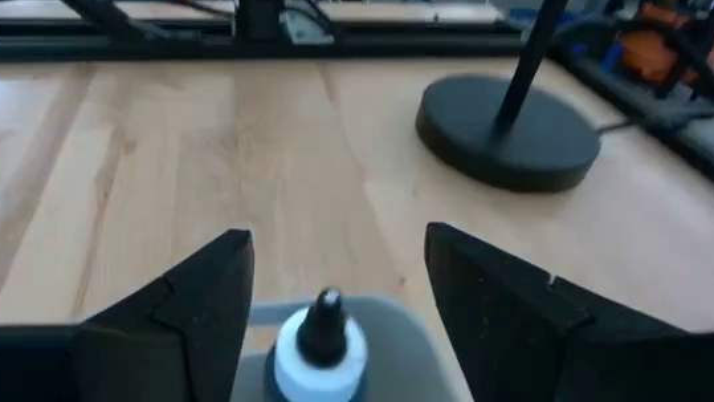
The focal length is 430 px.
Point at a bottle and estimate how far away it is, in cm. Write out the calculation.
Position in the image: (317, 360)
Edges: (274, 344), (366, 344)
Apparent size = 366 - 274 = 92 px
Real size ≈ 2.7 cm
Distance from the camera = focal length × real size / apparent size = 430 × 2.7 / 92 = 12.6 cm
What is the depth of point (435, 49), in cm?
50.4
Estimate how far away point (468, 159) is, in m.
0.337
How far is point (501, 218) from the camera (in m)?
0.312
